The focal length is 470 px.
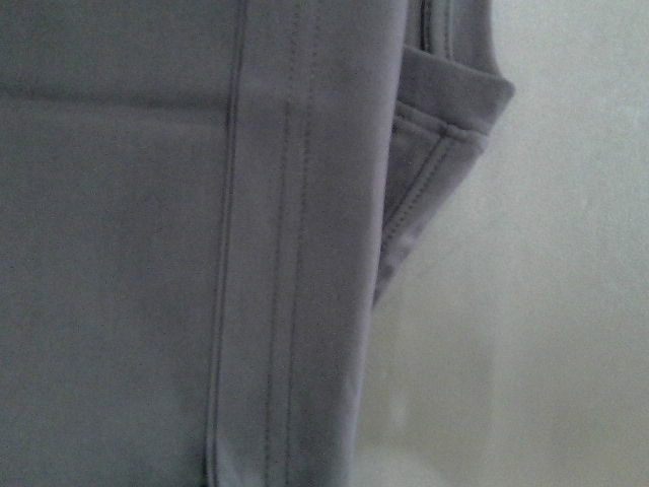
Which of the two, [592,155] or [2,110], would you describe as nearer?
[2,110]

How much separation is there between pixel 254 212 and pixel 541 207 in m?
0.095

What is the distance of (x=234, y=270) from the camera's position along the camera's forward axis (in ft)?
0.443

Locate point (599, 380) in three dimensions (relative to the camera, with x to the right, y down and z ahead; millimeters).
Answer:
(96, 49, 164)

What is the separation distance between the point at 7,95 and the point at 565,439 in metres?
0.202

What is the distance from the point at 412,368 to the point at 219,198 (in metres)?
0.080

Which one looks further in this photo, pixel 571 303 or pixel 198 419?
pixel 571 303

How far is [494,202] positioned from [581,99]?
47mm

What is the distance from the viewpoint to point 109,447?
0.432 feet

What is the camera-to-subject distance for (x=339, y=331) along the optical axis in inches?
5.50

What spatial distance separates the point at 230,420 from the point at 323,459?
0.031 metres

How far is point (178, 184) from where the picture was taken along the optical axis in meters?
0.132

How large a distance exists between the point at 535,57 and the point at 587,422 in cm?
12.6

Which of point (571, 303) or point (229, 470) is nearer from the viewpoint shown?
point (229, 470)

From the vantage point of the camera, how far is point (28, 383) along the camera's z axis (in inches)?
5.01

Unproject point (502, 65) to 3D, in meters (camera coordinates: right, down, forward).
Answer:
(0.057, -0.057, 0.151)

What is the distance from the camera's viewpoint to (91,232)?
12.8 centimetres

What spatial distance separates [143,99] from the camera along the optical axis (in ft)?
0.422

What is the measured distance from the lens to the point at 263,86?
134 millimetres

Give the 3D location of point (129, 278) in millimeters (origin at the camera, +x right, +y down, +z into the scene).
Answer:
(-55, 10, 130)

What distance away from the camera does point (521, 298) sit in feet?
0.515
